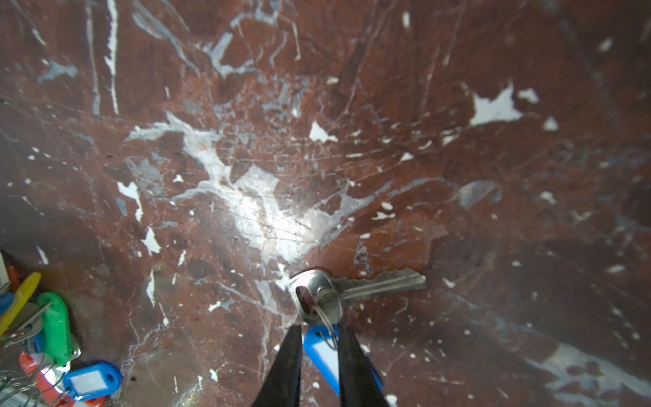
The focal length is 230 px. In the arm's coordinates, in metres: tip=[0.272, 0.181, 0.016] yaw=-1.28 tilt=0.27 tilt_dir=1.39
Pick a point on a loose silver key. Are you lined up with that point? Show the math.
Loose silver key: at (352, 287)
Where the gripper would land: (317, 323)
Gap right in the picture ≈ 0.014 m
Gap up in the picture ≈ 0.020 m
Picture right, in the arm's axes = (cos(yaw), sin(yaw)) = (cos(-1.28), sin(-1.28)) = (0.287, -0.958)
Picture up, in the arm's axes = (-sin(yaw), cos(yaw)) = (0.958, 0.287)
Move = gap right · picture right + gap up · picture up = 0.014 · (0.287, -0.958) + 0.020 · (0.958, 0.287) = (0.023, -0.008) m
New position = tip + move = (0.272, 0.181) + (0.023, -0.008) = (0.295, 0.173) m
Length of the move = √(0.023² + (-0.008)²) = 0.024 m
Lined up (within 0.02 m)? 0.024 ≥ 0.02, so no
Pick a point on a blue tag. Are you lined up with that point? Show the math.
Blue tag: at (324, 355)
Where the gripper would land: (317, 323)
Gap right in the picture ≈ 0.003 m
Gap up in the picture ≈ -0.017 m
Picture right, in the arm's axes = (cos(yaw), sin(yaw)) = (cos(-1.28), sin(-1.28)) = (0.287, -0.958)
Picture up, in the arm's axes = (-sin(yaw), cos(yaw)) = (0.958, 0.287)
Move = gap right · picture right + gap up · picture up = 0.003 · (0.287, -0.958) + (-0.017) · (0.958, 0.287) = (-0.015, -0.008) m
New position = tip + move = (0.272, 0.181) + (-0.015, -0.008) = (0.257, 0.173) m
Length of the move = √((-0.015)² + (-0.008)²) = 0.017 m
Lined up (within 0.02 m)? 0.017 < 0.02, so yes
